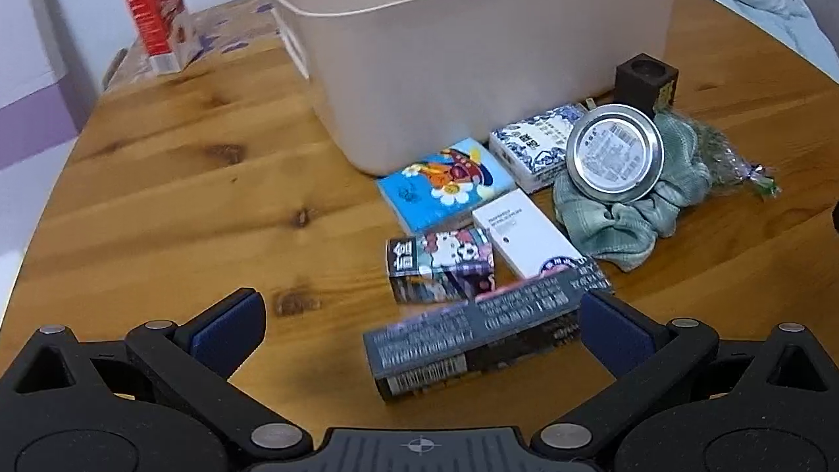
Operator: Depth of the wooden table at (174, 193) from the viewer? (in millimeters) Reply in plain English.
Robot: The wooden table at (174, 193) appears at a camera distance of 338 mm.
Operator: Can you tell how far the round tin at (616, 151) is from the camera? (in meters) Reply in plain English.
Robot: Measured from the camera, the round tin at (616, 151) is 0.245 m away.
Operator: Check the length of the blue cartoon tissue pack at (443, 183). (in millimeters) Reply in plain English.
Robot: A ruler laid along the blue cartoon tissue pack at (443, 183) would read about 68 mm.
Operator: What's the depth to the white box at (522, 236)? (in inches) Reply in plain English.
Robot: The white box at (522, 236) appears at a camera distance of 9.8 in.
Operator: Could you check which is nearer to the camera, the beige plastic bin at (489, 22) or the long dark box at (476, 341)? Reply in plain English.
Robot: Of the beige plastic bin at (489, 22) and the long dark box at (476, 341), the one in front from the camera's view is the long dark box.
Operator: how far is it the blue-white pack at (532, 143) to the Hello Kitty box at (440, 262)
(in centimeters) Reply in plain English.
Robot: Taking depth into account, the blue-white pack at (532, 143) and the Hello Kitty box at (440, 262) are 10.2 cm apart.
